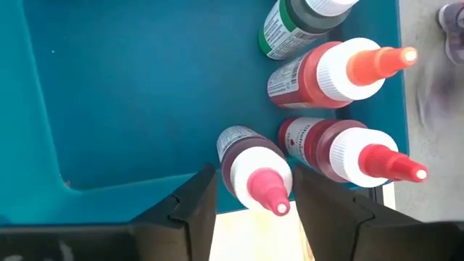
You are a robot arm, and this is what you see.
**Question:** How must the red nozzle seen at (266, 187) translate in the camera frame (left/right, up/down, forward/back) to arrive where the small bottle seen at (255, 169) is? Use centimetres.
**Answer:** 0.3 cm to the left, 0.5 cm up, 0.9 cm forward.

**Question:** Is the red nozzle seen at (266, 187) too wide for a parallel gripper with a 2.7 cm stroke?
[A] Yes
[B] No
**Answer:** B

